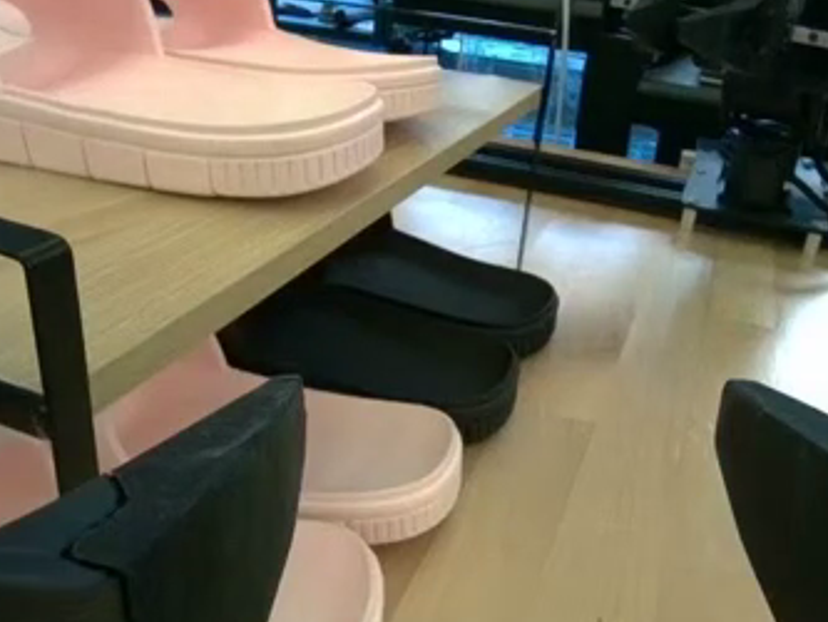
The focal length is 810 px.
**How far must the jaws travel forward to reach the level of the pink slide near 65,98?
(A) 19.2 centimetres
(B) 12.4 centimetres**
A

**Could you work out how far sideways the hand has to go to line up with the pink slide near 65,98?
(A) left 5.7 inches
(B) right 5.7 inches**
A

